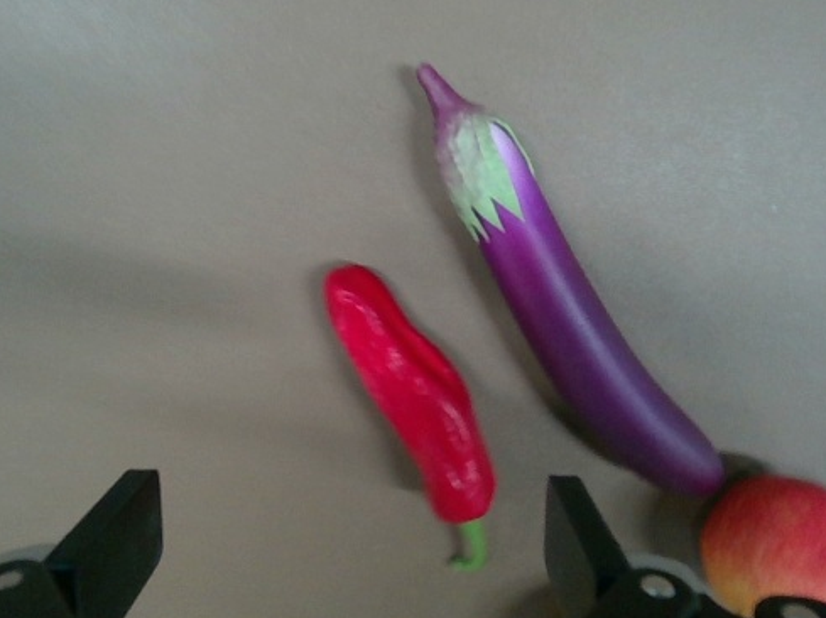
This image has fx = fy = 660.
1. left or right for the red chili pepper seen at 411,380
Right
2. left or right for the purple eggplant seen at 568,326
Right
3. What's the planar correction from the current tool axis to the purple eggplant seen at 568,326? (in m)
0.086 m to the right / 0.024 m up
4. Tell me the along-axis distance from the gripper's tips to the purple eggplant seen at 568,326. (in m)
0.127 m
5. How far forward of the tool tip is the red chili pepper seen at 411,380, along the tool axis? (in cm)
12.7 cm
